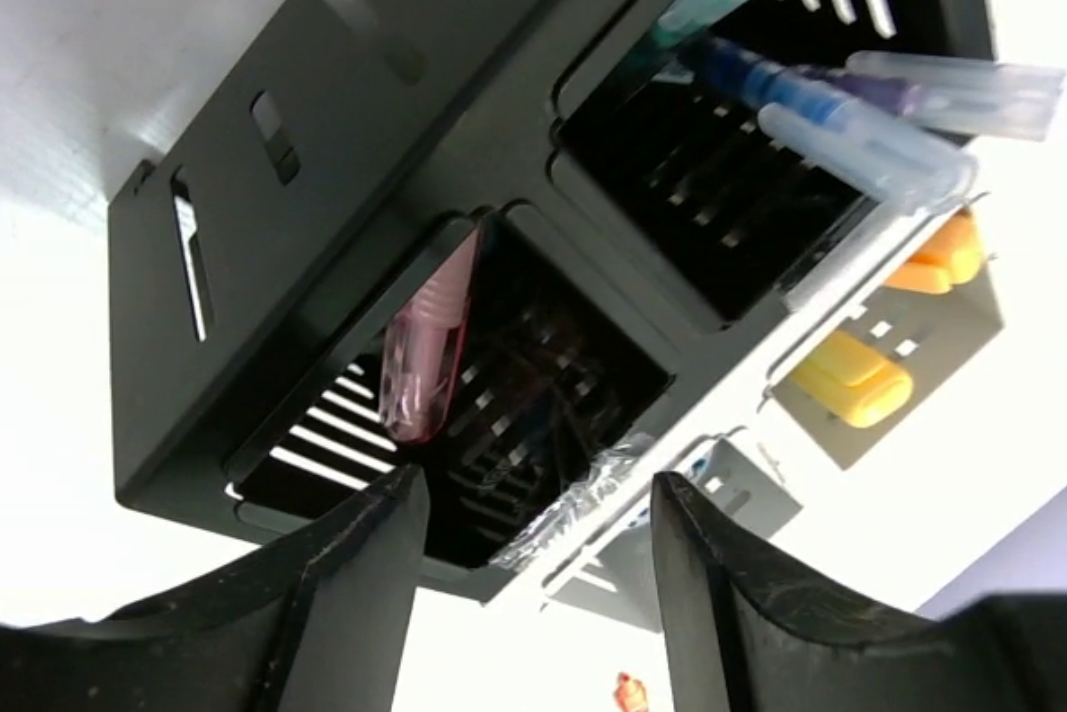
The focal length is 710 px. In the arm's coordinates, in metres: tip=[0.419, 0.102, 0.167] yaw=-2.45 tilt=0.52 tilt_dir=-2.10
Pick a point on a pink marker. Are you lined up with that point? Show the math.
Pink marker: pixel (424, 335)
Going straight down, the gripper lands at: (421, 317)
Offset right in the image ~ 0.000 m
Offset up in the image ~ -0.006 m
Image right, in the arm's axes = (cos(yaw), sin(yaw)) = (cos(-2.45), sin(-2.45)) = (-0.770, -0.638)
Image up, in the arm's axes = (-sin(yaw), cos(yaw)) = (0.638, -0.770)
Move = offset right * image right + offset up * image up = 0.000 * (-0.770, -0.638) + (-0.006) * (0.638, -0.770) = (-0.004, 0.005) m
New position = tip + move = (0.419, 0.102) + (-0.004, 0.005) = (0.415, 0.107) m
Length of the move = sqrt((-0.004)**2 + 0.005**2) = 0.006 m
Lined up (within 0.02 m)? 0.006 < 0.02, so yes
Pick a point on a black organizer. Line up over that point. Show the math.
Black organizer: pixel (408, 110)
Going straight down, the gripper lands at: (421, 317)
Offset right in the image ~ -0.008 m
Offset up in the image ~ 0.070 m
Image right, in the arm's axes = (cos(yaw), sin(yaw)) = (cos(-2.45), sin(-2.45)) = (-0.770, -0.638)
Image up, in the arm's axes = (-sin(yaw), cos(yaw)) = (0.638, -0.770)
Move = offset right * image right + offset up * image up = -0.008 * (-0.770, -0.638) + 0.070 * (0.638, -0.770) = (0.051, -0.049) m
New position = tip + move = (0.419, 0.102) + (0.051, -0.049) = (0.470, 0.053) m
Length of the move = sqrt(0.051**2 + (-0.049)**2) = 0.071 m
Lined up to begin with (within 0.02 m)? 0.071 >= 0.02, so no
